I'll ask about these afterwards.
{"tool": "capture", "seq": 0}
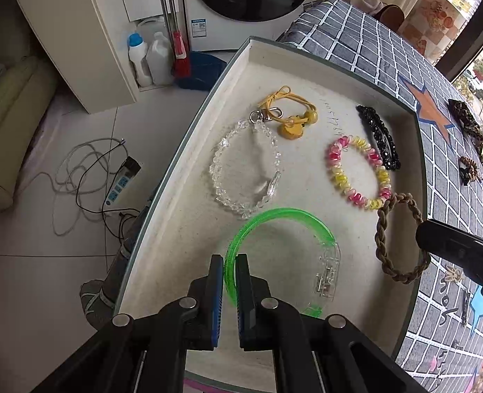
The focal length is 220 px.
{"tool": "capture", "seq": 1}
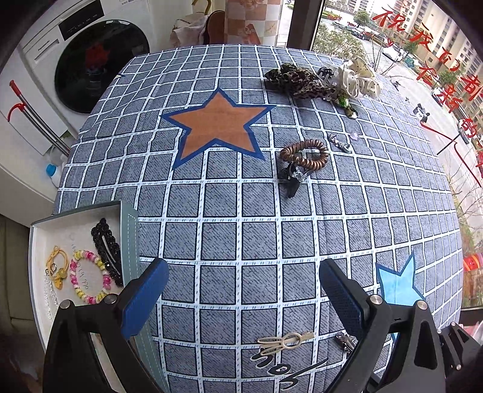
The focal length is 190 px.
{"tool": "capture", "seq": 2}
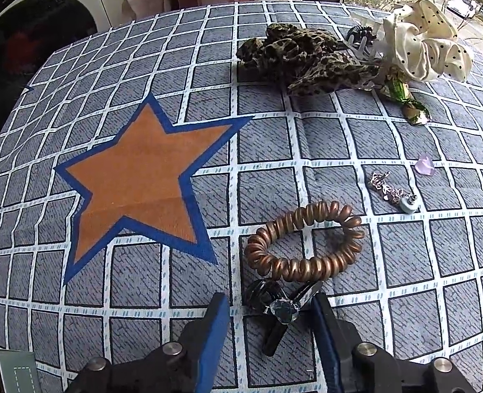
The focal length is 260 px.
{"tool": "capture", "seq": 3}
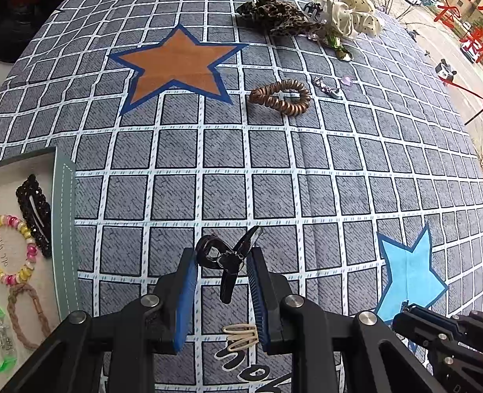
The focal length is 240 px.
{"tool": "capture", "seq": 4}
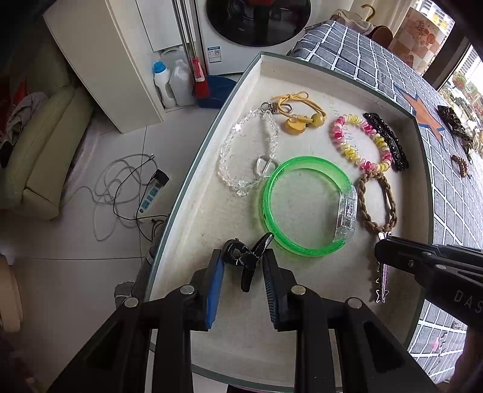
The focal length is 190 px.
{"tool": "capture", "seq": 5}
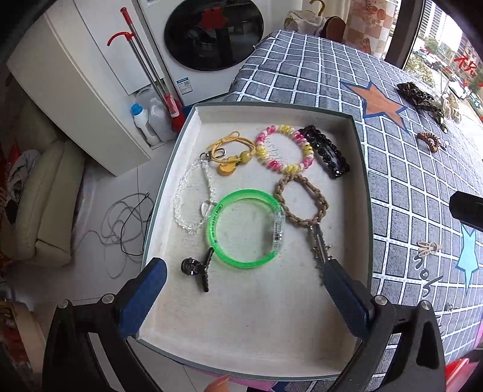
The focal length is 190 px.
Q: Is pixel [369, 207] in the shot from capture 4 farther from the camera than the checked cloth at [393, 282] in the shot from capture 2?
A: yep
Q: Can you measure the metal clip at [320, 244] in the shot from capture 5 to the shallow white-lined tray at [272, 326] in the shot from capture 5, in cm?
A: roughly 9.4 centimetres
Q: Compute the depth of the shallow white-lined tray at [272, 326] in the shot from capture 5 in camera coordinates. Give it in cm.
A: roughly 15.4 centimetres
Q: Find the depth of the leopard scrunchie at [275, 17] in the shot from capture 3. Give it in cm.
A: roughly 24.3 centimetres
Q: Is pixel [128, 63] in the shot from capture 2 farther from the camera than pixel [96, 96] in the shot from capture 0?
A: nope
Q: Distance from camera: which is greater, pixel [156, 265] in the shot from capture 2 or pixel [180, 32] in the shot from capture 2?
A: pixel [180, 32] in the shot from capture 2
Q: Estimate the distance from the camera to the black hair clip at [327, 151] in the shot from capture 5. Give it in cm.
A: roughly 20.2 centimetres
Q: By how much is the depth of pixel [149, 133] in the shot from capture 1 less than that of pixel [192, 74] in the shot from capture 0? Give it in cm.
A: 60.3 centimetres
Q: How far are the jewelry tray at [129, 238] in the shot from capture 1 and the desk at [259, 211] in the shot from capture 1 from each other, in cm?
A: roughly 13.5 centimetres
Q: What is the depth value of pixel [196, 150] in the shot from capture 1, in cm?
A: roughly 21.6 centimetres
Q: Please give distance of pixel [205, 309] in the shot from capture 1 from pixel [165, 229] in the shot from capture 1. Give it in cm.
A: roughly 9.1 centimetres
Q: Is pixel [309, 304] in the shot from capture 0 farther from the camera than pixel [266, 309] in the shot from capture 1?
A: nope
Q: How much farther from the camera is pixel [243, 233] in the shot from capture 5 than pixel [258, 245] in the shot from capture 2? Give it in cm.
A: 6.4 centimetres
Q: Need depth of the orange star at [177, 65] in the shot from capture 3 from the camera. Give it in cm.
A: roughly 23.1 centimetres
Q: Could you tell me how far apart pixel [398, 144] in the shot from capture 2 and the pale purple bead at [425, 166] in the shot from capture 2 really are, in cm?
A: roughly 2.6 centimetres
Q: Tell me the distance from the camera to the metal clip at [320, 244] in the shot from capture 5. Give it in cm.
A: roughly 16.8 centimetres
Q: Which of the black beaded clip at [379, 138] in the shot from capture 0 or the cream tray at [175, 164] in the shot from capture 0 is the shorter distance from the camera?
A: the cream tray
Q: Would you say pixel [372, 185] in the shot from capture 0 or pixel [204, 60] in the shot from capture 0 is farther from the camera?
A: pixel [204, 60] in the shot from capture 0
